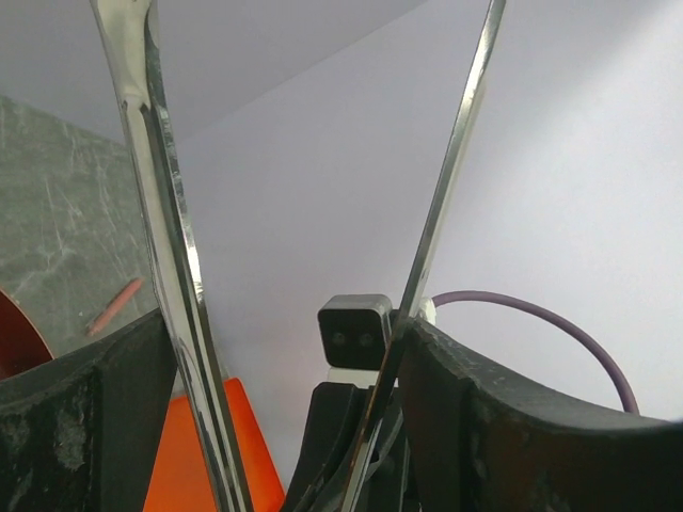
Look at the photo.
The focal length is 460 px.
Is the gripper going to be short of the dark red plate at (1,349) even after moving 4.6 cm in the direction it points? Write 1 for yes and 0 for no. 1
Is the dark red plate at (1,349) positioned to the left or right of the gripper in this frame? Left
